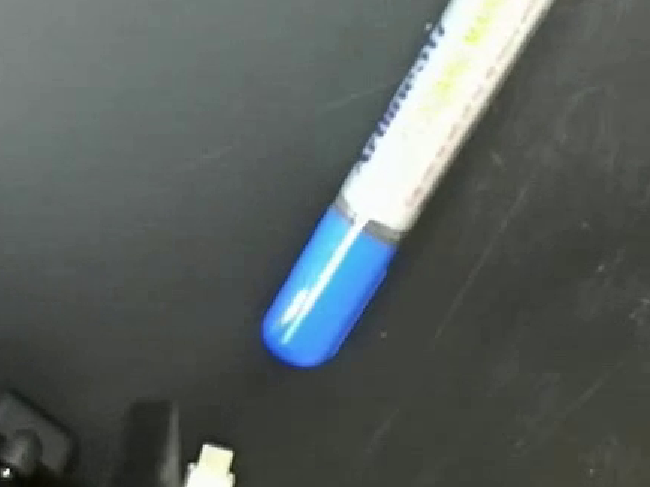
- the marker at (x=455, y=81) depth value: 23.6 centimetres
- camera range to pixel (x=205, y=253): 25.9 centimetres
- depth of pixel (x=589, y=413): 28.8 centimetres
- range pixel (x=286, y=372) to the marker at (x=455, y=81): 8.5 centimetres
- pixel (x=286, y=372) camera range: 27.3 centimetres
- camera depth of pixel (x=544, y=233): 26.8 centimetres
- pixel (x=183, y=109) depth estimate: 24.7 centimetres
